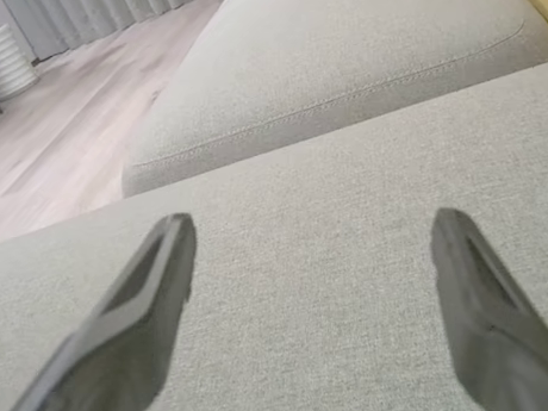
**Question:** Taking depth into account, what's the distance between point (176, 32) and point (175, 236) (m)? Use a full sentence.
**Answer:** The estimated distance from point (175, 236) to point (176, 32) is 3.232m.

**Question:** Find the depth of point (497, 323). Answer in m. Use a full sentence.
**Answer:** From where the picture was taken, point (497, 323) is about 0.081m away.

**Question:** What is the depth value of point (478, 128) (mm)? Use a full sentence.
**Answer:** The depth of point (478, 128) is 386mm.

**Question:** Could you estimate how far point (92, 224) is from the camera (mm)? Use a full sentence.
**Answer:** In this image, the depth of point (92, 224) is roughly 530mm.

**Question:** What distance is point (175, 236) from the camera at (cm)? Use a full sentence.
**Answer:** The estimated depth of point (175, 236) from the camera is 10.3cm.

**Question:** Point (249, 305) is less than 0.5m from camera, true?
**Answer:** yes

